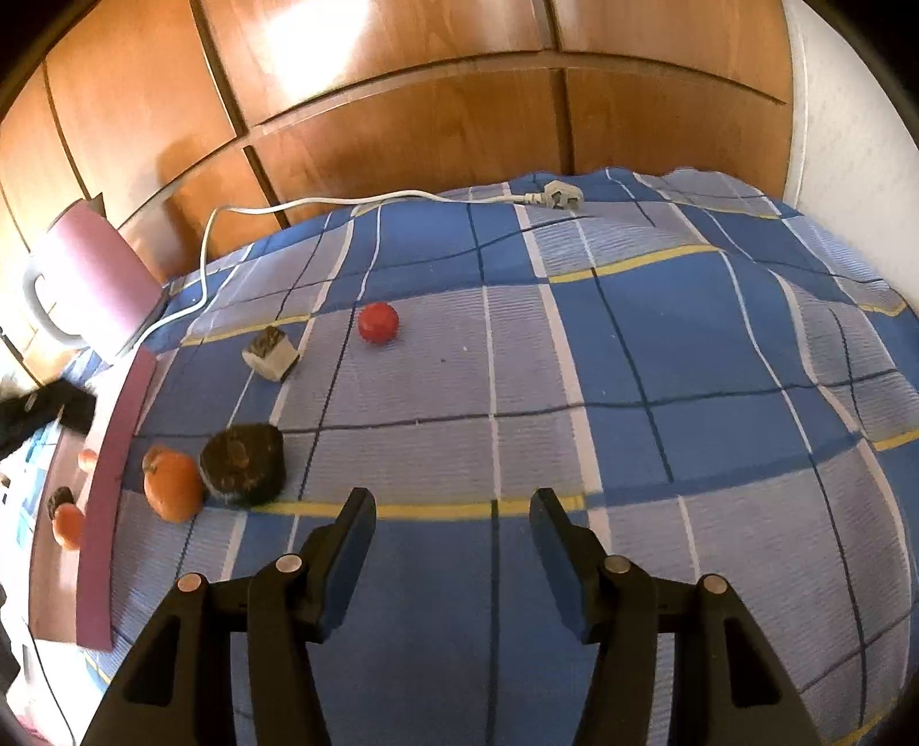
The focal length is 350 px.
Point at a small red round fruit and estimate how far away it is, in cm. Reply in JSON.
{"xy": [378, 323], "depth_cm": 20.6}
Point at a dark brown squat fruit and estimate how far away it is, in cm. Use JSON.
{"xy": [244, 465], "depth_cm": 14.9}
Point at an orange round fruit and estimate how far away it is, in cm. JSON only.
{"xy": [171, 485], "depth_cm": 14.3}
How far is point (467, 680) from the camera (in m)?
0.10
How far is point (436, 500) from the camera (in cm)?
14.5
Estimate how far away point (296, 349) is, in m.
0.23
